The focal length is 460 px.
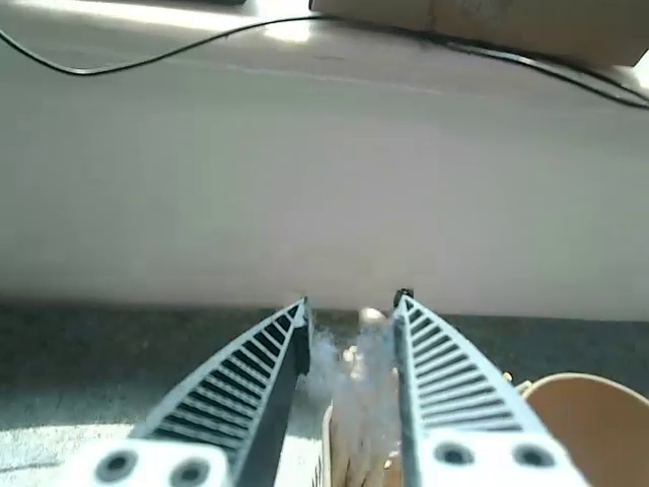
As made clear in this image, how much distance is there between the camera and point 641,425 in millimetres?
191

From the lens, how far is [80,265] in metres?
0.375

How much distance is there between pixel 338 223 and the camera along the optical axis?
0.358 metres

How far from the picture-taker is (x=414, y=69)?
0.798 ft

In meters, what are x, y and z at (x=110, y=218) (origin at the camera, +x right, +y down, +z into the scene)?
(-0.159, -0.018, 0.341)

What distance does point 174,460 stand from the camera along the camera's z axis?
7.4cm

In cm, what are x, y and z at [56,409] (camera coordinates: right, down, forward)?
(-19.7, 12.3, 33.8)

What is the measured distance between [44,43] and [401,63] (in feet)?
0.561

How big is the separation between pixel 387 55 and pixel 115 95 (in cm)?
15.8

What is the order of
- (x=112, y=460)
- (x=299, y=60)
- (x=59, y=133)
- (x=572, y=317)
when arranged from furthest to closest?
(x=572, y=317) → (x=59, y=133) → (x=299, y=60) → (x=112, y=460)

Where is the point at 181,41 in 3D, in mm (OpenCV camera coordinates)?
(-67, -94, 214)

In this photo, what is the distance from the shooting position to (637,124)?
296 millimetres

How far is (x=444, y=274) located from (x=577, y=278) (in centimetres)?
12.9

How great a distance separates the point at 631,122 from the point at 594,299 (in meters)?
0.224

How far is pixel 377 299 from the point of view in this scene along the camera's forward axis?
433 millimetres

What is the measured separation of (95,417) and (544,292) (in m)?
0.403

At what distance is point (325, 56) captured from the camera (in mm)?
234

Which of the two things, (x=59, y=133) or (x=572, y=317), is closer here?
(x=59, y=133)

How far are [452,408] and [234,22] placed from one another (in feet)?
0.660

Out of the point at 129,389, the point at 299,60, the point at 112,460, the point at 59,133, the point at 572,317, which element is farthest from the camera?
the point at 572,317

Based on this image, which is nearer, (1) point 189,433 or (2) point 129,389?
(1) point 189,433

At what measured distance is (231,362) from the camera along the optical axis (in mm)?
105
